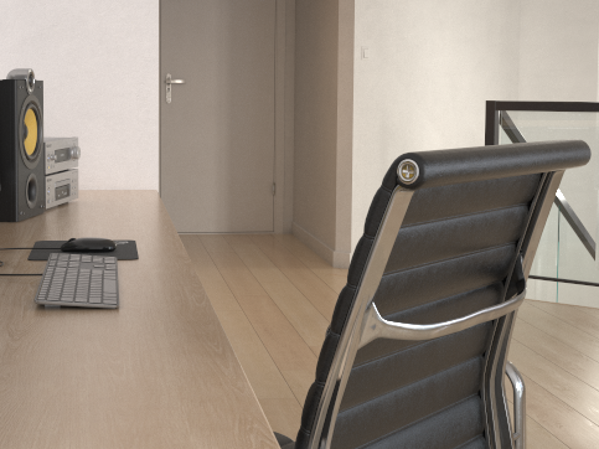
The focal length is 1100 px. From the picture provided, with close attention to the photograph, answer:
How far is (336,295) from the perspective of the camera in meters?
5.71

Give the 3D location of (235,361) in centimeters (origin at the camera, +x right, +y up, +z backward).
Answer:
(-7, -16, -125)

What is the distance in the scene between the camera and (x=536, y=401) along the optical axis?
3867 mm

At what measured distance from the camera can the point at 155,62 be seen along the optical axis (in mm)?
3284

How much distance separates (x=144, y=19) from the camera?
326cm

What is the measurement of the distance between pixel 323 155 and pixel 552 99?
2.25m

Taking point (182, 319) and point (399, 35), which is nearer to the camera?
point (182, 319)

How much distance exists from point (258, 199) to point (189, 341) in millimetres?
6697

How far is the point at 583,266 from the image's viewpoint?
557 centimetres

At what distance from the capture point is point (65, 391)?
1114 mm

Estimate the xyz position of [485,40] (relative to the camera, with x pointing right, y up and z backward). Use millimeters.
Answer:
(1291, 1288, -7769)

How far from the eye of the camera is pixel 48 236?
2260 millimetres

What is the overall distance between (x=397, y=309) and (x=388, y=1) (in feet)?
18.2

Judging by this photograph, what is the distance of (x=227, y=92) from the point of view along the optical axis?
7899 mm

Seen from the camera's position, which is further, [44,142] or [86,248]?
[44,142]

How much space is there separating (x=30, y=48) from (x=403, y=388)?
7.06 feet

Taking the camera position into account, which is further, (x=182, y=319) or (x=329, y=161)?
(x=329, y=161)

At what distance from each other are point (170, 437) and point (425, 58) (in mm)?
6317

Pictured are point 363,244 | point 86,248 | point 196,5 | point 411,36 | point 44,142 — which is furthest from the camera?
point 196,5

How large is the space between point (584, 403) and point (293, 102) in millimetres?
4510

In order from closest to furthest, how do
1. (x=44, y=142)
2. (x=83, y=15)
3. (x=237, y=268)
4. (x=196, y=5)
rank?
(x=44, y=142), (x=83, y=15), (x=237, y=268), (x=196, y=5)

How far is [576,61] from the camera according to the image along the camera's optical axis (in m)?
8.32

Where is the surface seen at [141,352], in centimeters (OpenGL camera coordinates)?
(-18, -15, -128)
